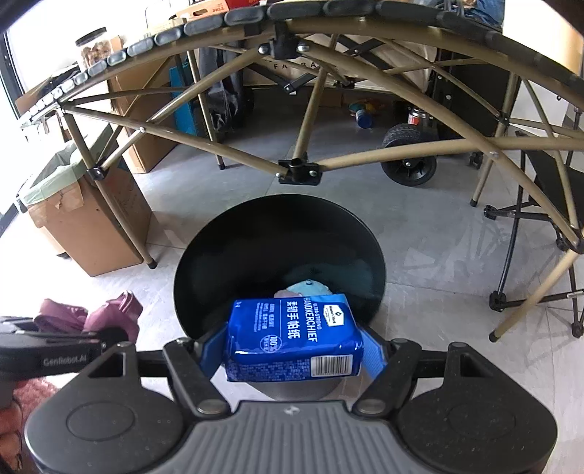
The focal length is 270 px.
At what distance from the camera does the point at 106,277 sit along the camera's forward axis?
2.082 ft

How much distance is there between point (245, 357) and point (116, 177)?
67.0cm

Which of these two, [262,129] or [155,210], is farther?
[262,129]

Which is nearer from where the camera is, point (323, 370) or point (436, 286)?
point (323, 370)

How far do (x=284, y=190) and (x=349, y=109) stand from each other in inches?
23.59

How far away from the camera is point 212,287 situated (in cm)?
34.5

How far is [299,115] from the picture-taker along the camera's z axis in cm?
107.6

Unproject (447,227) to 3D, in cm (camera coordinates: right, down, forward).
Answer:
(40.8, -9.3, 63.3)

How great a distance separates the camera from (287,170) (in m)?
0.29

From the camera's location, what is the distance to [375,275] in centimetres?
27.5

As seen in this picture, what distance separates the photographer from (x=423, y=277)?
0.56 m

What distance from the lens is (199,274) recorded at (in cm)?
31.4

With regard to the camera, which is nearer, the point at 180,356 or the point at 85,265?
the point at 180,356

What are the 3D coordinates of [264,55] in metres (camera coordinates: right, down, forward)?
(-0.026, -0.185, 0.189)

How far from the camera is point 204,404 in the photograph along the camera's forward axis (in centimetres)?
5.6

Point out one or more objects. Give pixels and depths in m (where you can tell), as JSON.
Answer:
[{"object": "black bin", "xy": [279, 233], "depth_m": 0.382}, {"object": "blue tissue pack", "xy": [294, 337], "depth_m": 0.120}, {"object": "black wheel", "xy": [409, 162]}, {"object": "folding chair", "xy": [548, 190]}]

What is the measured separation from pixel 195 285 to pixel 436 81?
2.246ft

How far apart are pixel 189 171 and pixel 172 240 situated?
33.3 cm
